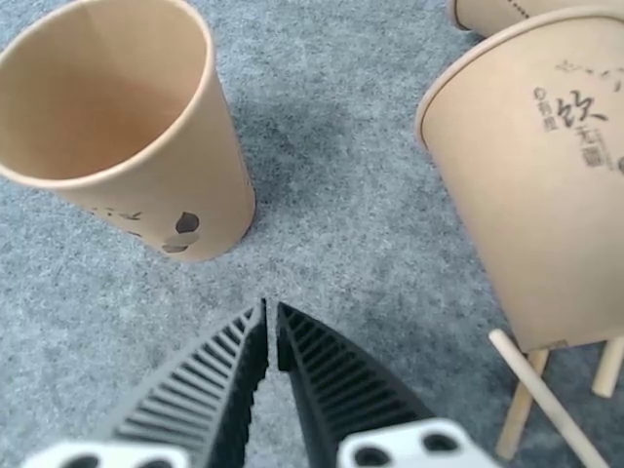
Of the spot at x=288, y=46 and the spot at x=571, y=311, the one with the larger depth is the spot at x=288, y=46.
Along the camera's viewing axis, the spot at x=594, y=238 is one hundred three millimetres out.
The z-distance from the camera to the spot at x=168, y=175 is one hundred fourteen millimetres.
